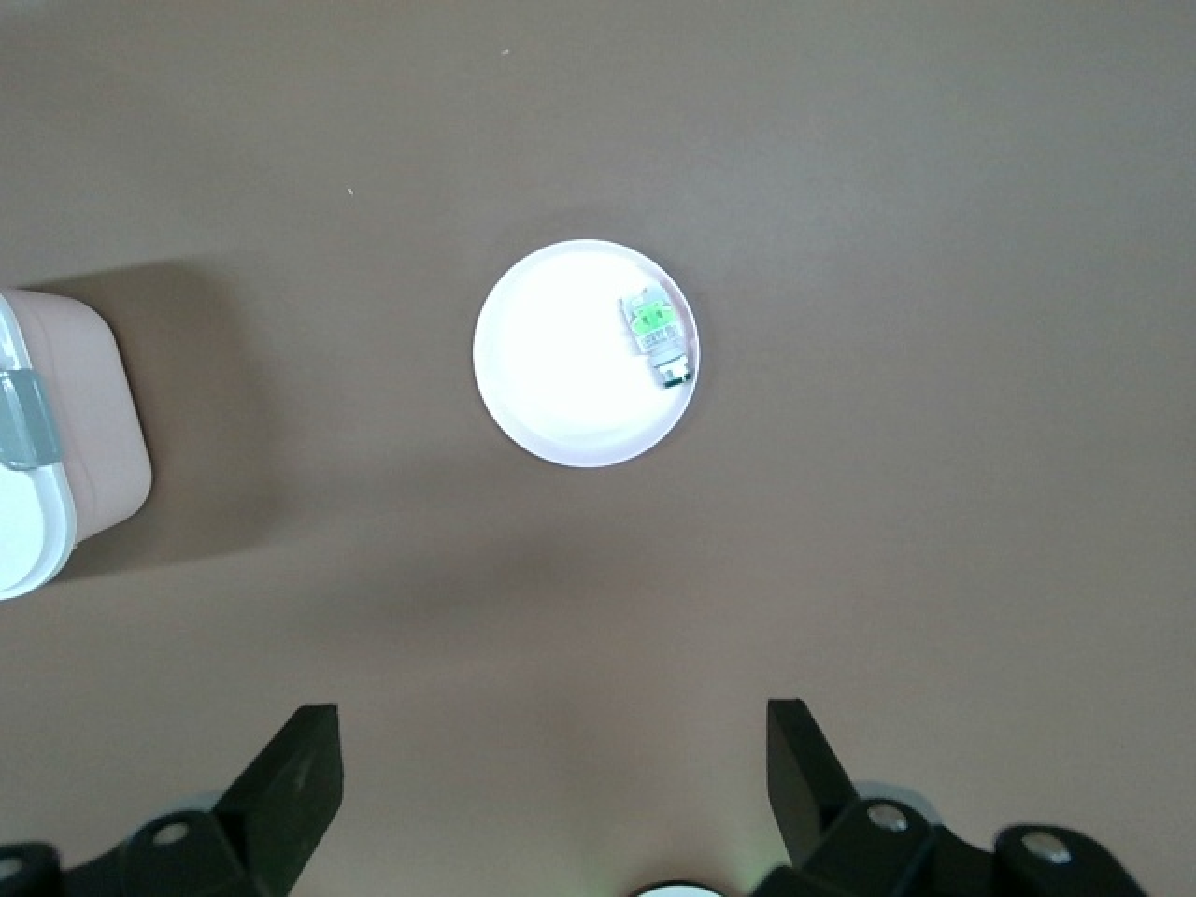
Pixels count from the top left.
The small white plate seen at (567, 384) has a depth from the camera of 606 mm.
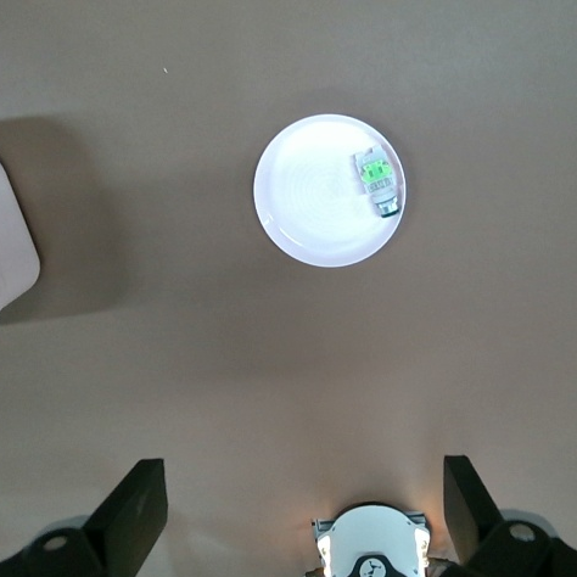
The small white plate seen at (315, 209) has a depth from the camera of 591 mm.
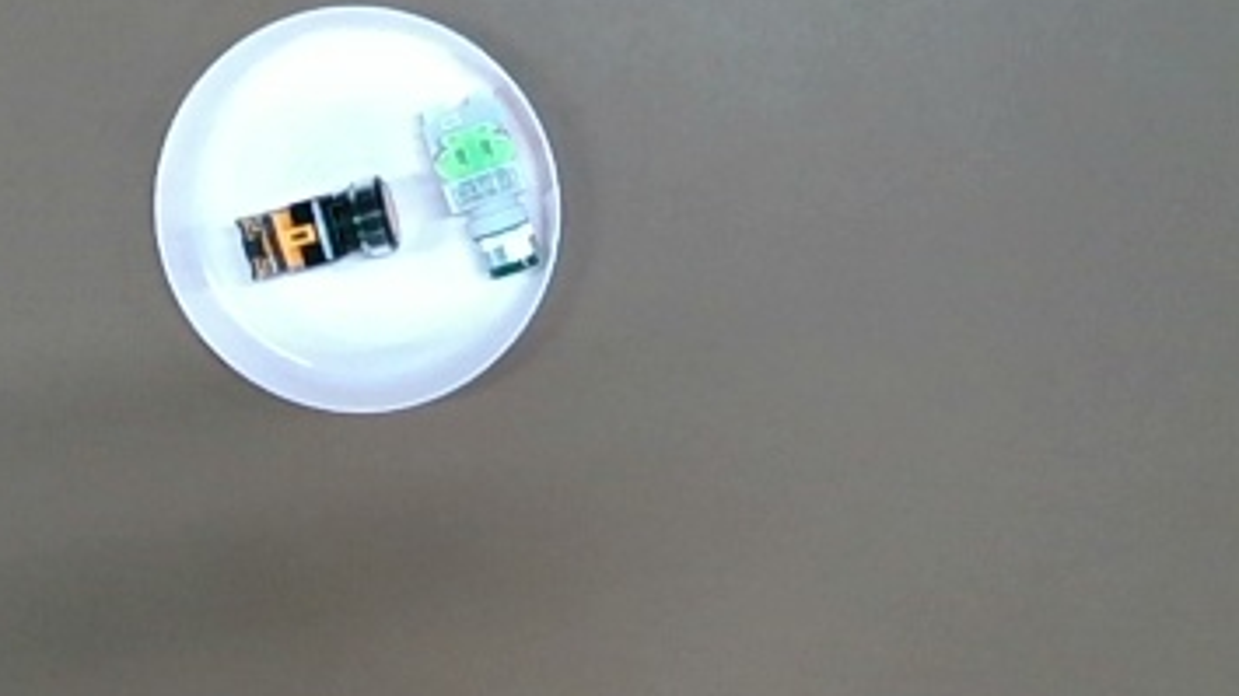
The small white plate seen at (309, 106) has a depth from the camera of 620 mm.
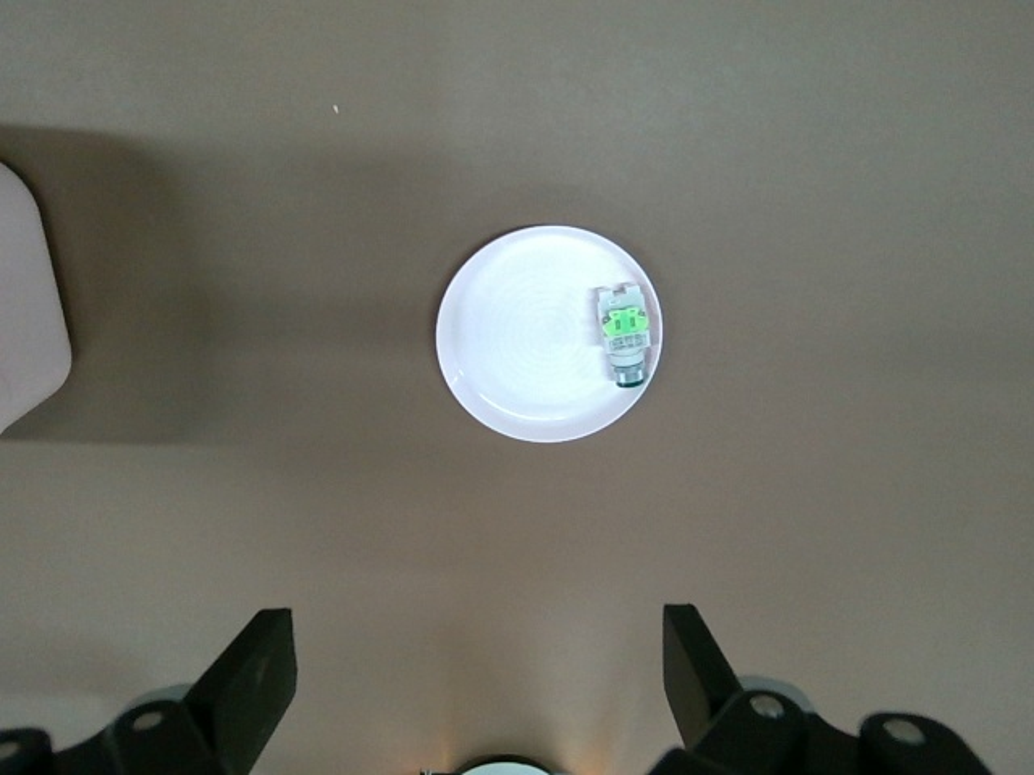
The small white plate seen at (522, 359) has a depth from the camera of 528 mm.
